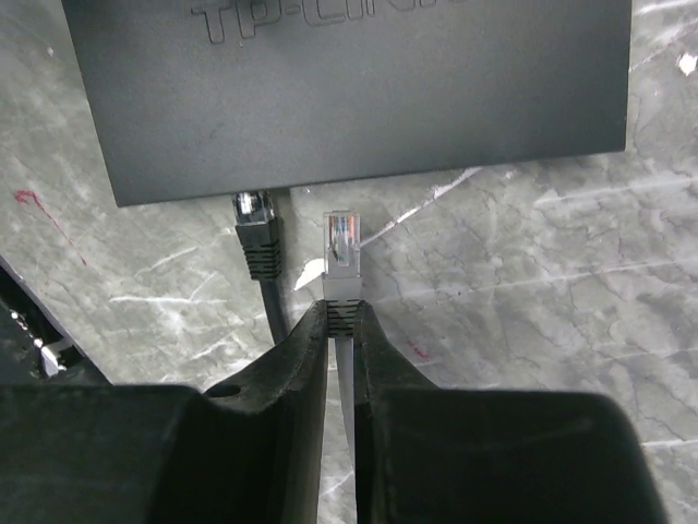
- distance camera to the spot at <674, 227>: 14.6 cm
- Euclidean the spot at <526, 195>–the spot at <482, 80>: 4.8 cm
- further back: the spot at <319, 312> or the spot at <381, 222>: the spot at <381, 222>
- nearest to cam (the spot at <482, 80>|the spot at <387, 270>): the spot at <482, 80>
